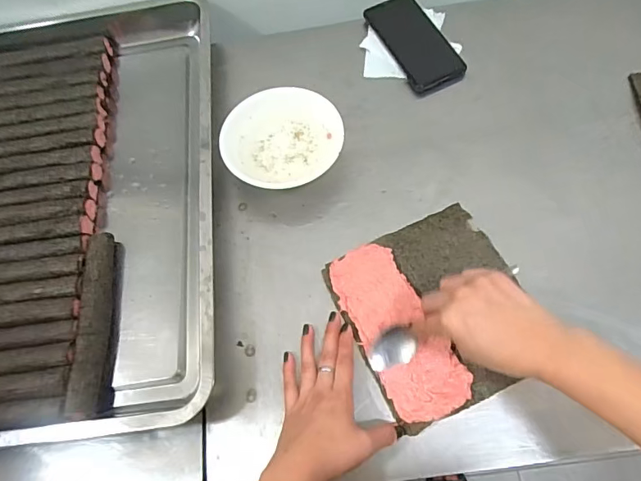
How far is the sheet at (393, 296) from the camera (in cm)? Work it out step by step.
Opposite edges: (397, 230), (482, 401)
True size ≈ 20.1 cm
Size in the image = √((482 - 397)² + (401 - 230)²) = 191 px
Focal length ≈ 460 px
Depth = focal length · true size / size in the image = 460 · 20.1 / 191 = 48.4 cm
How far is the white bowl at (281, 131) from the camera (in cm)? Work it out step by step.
Opposite edges: (218, 138), (344, 138)
True size ≈ 15.6 cm
Size in the image = 344 - 218 = 126 px
Depth = focal length · true size / size in the image = 460 · 15.6 / 126 = 57.0 cm
